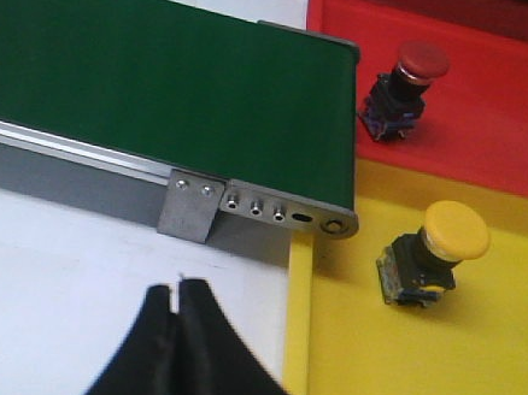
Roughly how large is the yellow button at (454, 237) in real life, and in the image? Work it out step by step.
Physical size ≈ 3.7 cm
Endpoints: (450, 262), (462, 203)
Size in the image = √((462 - 450)² + (262 - 203)²) = 60 px
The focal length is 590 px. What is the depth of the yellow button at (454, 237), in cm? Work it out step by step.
Distance from the camera = focal length · physical size / size in the image = 590 · 3.7 / 60 = 36.4 cm
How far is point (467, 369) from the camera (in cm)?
36.6
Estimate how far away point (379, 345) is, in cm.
36.8
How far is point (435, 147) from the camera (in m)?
0.477
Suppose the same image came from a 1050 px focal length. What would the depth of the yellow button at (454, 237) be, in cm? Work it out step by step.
Distance from the camera = focal length · physical size / size in the image = 1050 · 3.7 / 60 = 64.8 cm
